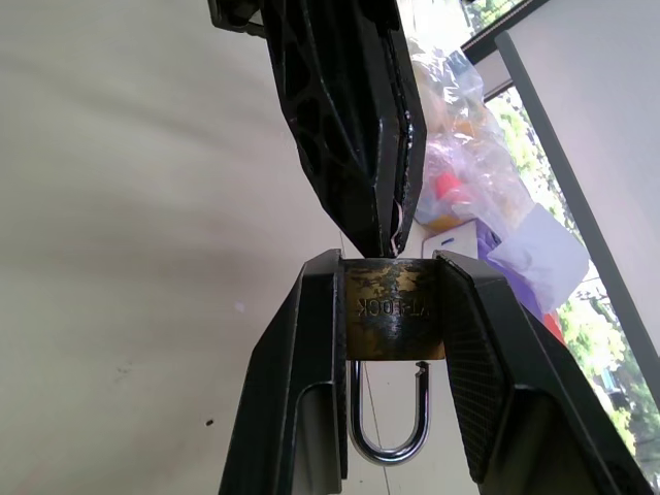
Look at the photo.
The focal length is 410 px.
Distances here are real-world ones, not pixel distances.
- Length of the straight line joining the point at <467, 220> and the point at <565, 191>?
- 39.9 centimetres
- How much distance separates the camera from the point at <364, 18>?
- 9.4 centimetres
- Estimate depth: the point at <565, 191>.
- 72.6 centimetres
